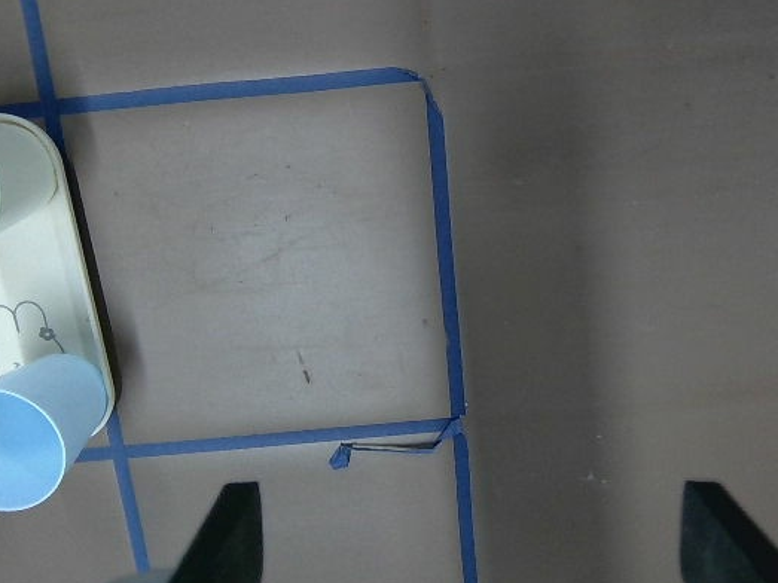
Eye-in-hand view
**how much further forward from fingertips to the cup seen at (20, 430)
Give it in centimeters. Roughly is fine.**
around 28 cm

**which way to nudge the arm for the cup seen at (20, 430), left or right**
left

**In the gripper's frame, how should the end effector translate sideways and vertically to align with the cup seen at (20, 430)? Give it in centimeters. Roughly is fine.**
left by 28 cm, then down by 9 cm

